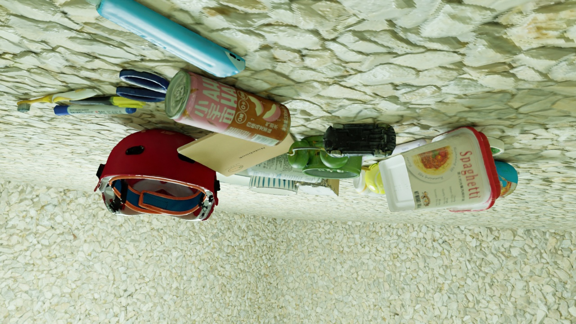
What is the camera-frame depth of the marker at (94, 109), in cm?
61.7
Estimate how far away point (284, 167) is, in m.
0.780
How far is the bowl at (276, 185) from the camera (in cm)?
97.6
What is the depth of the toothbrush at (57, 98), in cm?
58.8
